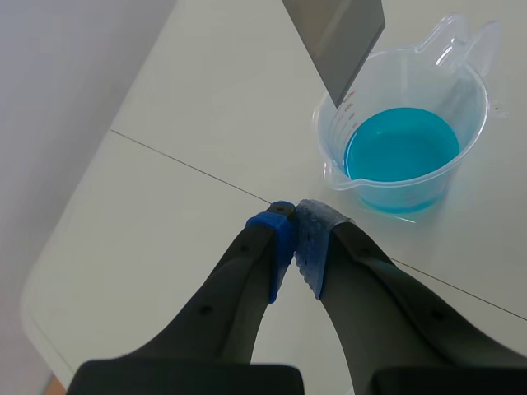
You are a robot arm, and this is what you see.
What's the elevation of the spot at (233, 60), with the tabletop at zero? 0.0 cm
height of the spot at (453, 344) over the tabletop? 19.1 cm
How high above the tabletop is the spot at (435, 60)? 6.8 cm
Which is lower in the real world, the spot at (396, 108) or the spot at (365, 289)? the spot at (396, 108)
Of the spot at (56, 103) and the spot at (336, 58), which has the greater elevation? the spot at (336, 58)
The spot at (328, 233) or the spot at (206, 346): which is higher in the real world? the spot at (206, 346)
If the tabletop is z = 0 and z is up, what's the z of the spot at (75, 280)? 0.0 cm
